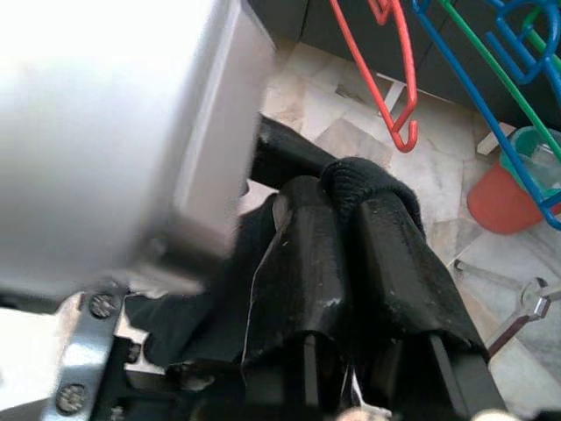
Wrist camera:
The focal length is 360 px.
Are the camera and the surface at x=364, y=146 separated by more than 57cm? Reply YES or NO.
YES
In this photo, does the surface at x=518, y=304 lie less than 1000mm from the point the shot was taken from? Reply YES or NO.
YES
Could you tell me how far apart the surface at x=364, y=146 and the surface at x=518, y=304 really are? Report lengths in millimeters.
674mm
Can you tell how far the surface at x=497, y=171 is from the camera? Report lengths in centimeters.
100.5cm
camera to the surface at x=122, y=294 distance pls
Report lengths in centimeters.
11.0cm
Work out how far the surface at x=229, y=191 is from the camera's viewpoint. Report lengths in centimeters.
7.0cm
